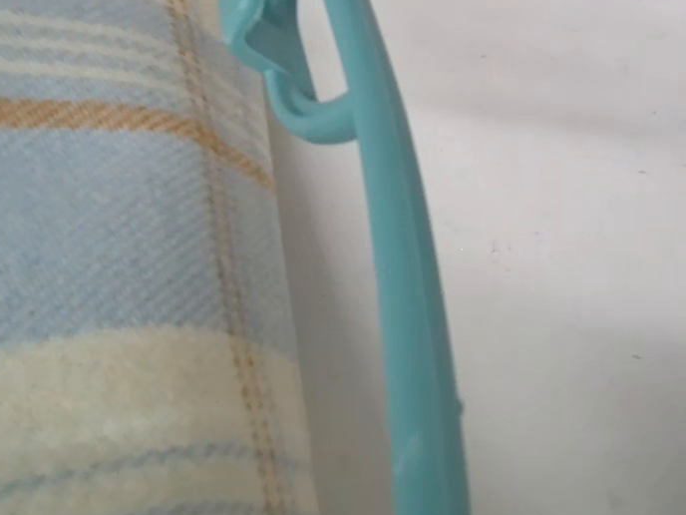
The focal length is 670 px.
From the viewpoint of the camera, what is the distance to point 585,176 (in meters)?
0.211

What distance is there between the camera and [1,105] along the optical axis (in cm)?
14.1

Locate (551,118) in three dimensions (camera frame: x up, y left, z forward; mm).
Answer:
(45, -73, 222)

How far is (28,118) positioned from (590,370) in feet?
0.500

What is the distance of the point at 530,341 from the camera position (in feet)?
0.642

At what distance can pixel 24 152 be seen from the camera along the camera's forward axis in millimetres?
135

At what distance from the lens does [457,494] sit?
77 mm

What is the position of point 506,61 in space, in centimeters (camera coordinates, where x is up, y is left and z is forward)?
(6.8, -6.1, 23.7)

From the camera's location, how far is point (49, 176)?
13.4 cm

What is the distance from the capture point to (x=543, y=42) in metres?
0.237

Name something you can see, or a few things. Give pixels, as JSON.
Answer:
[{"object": "teal hanger", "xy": [399, 257]}]

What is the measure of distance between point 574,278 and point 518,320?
0.021 m

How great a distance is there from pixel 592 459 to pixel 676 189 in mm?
83

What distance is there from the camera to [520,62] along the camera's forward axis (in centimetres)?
23.6
